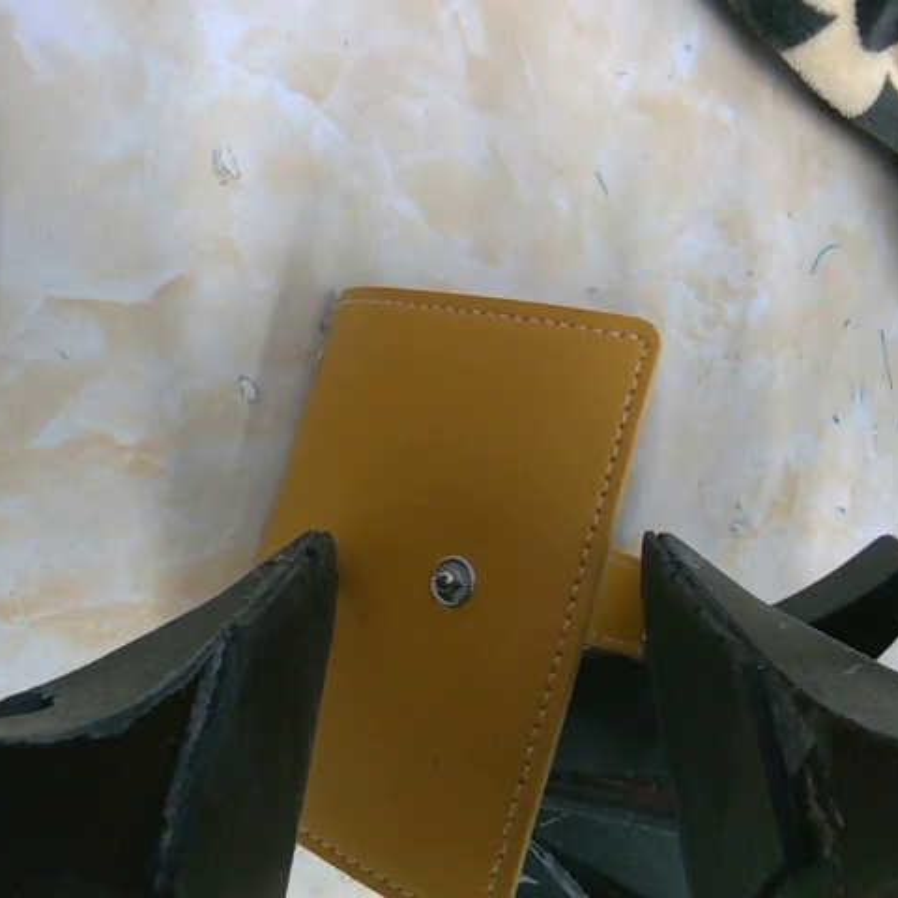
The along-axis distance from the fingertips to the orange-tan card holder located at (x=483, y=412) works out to 2.2 centimetres.
